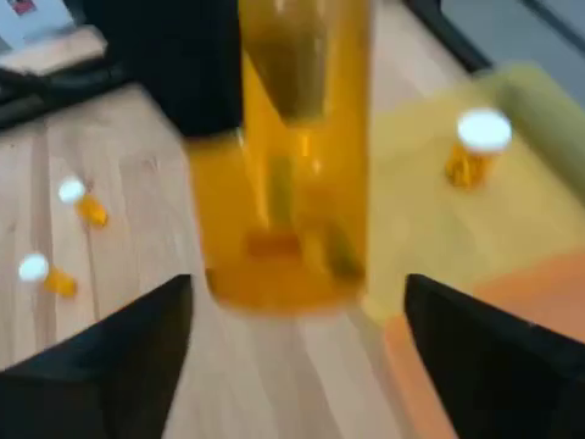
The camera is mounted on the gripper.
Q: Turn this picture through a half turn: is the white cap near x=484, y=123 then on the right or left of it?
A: left
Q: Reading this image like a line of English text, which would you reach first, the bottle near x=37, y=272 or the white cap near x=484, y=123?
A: the bottle
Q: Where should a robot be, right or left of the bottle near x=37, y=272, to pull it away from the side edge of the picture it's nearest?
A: right
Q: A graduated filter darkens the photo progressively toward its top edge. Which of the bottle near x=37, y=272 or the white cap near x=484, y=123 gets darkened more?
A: the white cap
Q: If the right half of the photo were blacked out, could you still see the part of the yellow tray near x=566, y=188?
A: no
